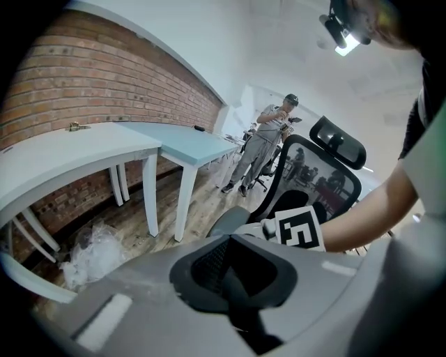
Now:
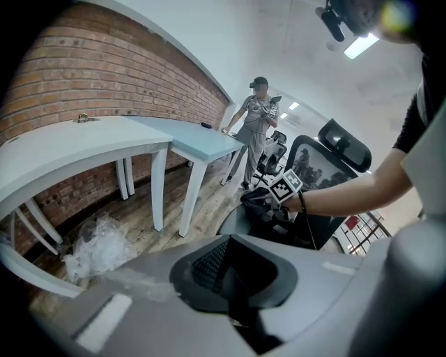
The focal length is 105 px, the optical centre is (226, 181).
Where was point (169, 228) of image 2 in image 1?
[165, 233]
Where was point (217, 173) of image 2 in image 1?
[213, 175]
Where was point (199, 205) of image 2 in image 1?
[195, 209]
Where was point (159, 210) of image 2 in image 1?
[153, 216]
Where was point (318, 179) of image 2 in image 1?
[314, 177]
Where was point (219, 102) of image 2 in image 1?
[212, 105]
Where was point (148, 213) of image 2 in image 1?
[143, 218]
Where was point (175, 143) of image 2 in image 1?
[165, 148]
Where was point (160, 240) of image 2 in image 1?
[156, 246]
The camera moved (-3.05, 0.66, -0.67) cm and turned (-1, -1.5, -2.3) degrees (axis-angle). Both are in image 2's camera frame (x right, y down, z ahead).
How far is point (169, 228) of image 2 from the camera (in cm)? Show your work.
Same point in image 1: (165, 233)
Lens distortion: too large to triangulate
Depth: about 81.4 cm
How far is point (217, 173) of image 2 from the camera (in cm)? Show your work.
Same point in image 1: (213, 175)
Lens distortion: small
Corrected for the turn = (213, 175) rotated by (1, 1.5, 2.3) degrees = (216, 173)
Parallax in x = 216 - 217 = -1 px, too small to triangulate
Depth: about 206.4 cm
